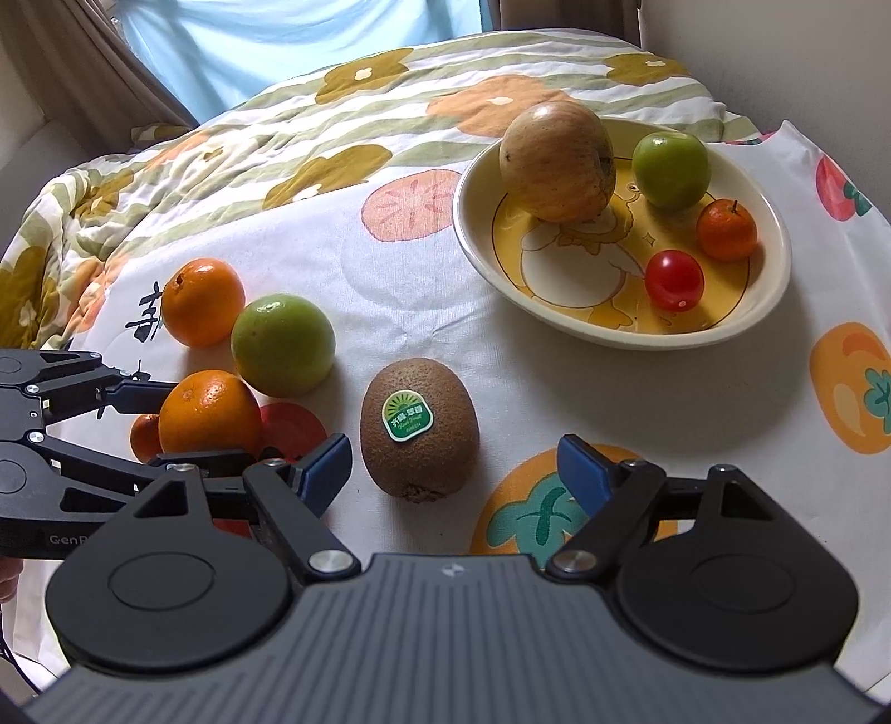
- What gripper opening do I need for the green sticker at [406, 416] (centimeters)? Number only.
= 1.8
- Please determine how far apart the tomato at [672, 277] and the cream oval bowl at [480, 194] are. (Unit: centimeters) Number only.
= 12.4
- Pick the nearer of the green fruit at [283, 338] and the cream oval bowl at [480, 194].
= green fruit
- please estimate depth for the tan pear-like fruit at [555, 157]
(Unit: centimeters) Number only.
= 19.2
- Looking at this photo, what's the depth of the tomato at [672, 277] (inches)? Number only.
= 7.0
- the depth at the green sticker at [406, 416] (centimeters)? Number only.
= 15.6
